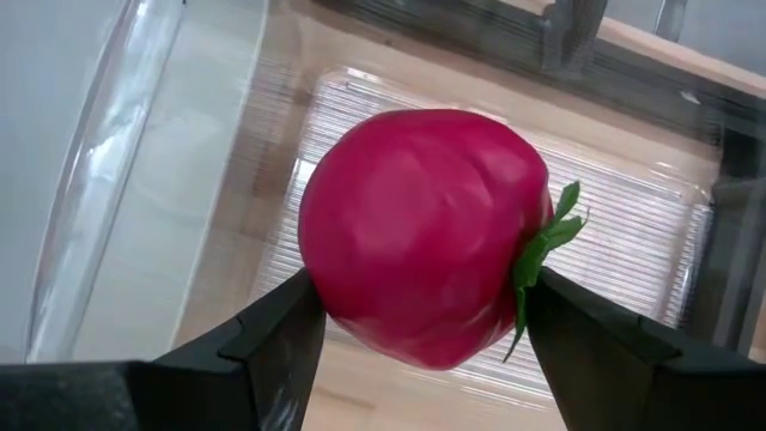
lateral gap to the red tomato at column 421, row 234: 4 mm left
